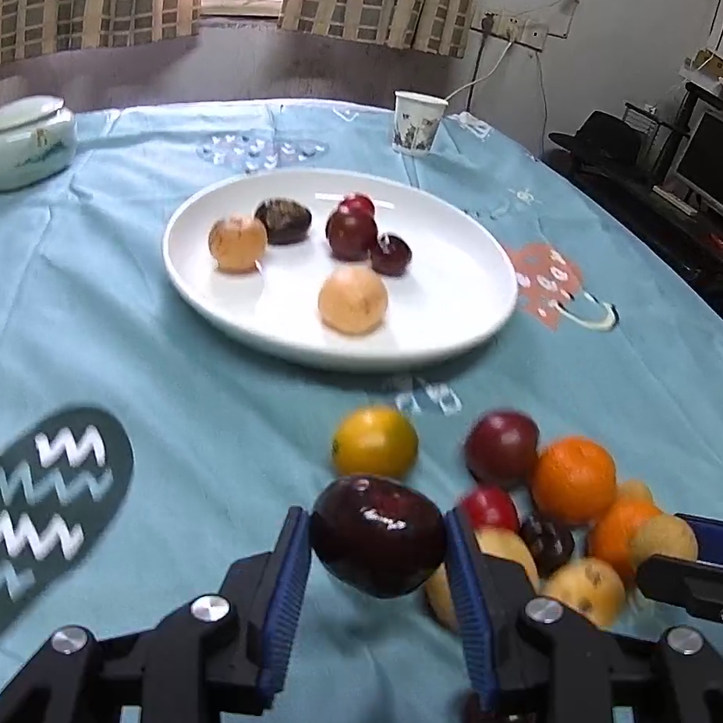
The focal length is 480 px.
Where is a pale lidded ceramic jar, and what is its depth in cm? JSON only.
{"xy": [22, 141], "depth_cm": 34.8}
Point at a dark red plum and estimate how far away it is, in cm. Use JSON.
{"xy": [377, 536], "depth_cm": 10.3}
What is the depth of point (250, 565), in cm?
9.4
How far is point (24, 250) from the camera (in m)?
0.309
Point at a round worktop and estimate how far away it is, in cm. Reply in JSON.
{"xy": [235, 401], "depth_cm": 24.9}
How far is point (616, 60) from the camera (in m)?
1.113
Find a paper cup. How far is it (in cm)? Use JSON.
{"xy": [419, 124], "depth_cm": 55.6}
